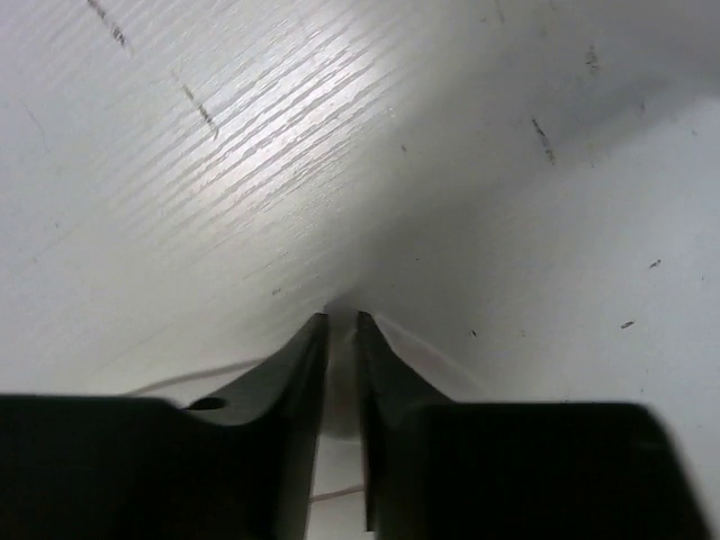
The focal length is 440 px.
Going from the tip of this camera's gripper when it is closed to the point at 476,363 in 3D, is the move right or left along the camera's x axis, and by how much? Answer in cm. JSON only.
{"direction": "right", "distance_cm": 4.7}

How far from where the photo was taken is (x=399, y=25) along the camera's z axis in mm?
122

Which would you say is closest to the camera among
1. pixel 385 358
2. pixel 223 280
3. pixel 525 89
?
pixel 385 358

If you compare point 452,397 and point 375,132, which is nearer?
point 375,132

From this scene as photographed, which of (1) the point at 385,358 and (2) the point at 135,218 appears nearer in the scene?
(1) the point at 385,358

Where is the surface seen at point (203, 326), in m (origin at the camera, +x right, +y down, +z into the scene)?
(-0.055, 0.017, 0.152)

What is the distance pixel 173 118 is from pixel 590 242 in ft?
0.44

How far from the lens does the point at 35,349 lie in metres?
0.16

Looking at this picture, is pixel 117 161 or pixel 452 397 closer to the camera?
pixel 117 161

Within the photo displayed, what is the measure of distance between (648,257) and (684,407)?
60 mm

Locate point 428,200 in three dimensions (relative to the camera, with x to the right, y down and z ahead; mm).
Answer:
(21, -24, 137)

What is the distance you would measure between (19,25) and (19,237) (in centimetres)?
6.4

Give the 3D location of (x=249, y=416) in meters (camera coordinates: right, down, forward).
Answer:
(-0.017, 0.021, 0.067)

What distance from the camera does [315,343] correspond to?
11.6 cm

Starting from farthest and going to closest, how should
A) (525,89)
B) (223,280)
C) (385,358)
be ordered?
(223,280) > (525,89) > (385,358)

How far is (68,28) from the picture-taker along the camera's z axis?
12.5 cm

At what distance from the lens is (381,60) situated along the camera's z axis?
0.12 metres

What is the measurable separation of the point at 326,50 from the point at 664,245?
0.394 ft

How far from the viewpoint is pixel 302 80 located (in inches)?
5.02

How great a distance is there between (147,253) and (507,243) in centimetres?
11.7

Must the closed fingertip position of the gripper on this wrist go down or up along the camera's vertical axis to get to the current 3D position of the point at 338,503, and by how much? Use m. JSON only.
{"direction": "down", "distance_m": 0.073}

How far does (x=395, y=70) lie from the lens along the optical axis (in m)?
0.13

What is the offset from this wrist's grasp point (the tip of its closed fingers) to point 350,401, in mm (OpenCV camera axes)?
(3, 28, 10)

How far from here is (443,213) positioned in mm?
138

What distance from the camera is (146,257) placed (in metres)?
0.14

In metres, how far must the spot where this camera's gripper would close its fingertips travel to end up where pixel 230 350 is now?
0.04

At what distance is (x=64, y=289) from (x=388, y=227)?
0.370 feet
